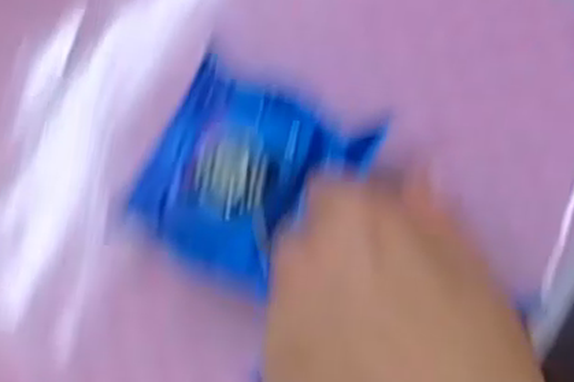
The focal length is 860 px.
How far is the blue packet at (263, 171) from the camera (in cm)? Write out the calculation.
Edges: (294, 94), (197, 266)
Physical size ~ 7.7 cm
Apparent size = sqrt((294 - 197)**2 + (266 - 94)**2) = 197 px
Depth = focal length * physical size / apparent size = 860 * 7.7 / 197 = 33.6 cm
